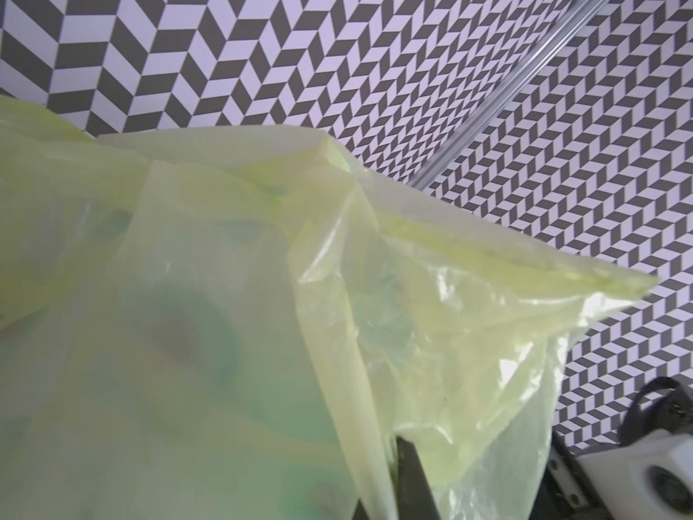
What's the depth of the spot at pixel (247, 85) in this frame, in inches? Roughly 12.7 inches.
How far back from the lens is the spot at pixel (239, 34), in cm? Looks like 28.5 centimeters.
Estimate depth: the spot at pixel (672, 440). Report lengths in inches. I'd estimate 4.8 inches.
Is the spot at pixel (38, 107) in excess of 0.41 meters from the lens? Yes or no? No
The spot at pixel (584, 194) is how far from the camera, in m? Around 0.539 meters.
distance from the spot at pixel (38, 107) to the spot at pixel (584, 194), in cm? Somewhere around 72.6 centimeters.
